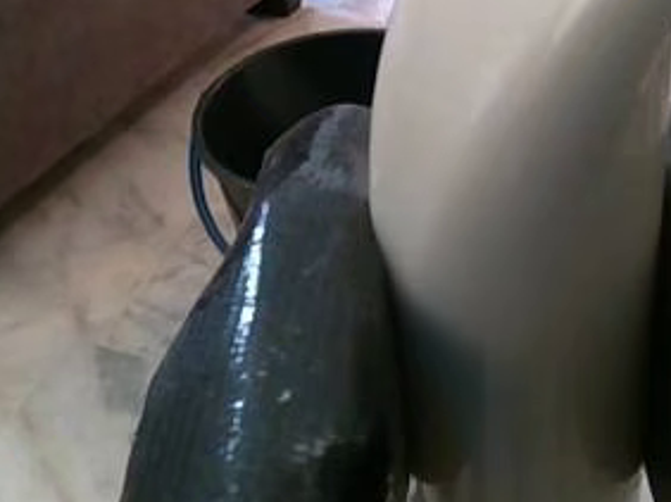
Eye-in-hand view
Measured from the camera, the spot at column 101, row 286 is 107.7 centimeters away.
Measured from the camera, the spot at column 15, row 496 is 90.0 centimeters away.
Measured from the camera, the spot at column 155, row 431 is 6.3 centimeters away.
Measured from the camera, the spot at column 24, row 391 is 98.2 centimeters away.
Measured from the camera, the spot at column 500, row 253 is 6.3 centimeters away.
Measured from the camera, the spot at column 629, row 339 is 7.1 centimeters away.
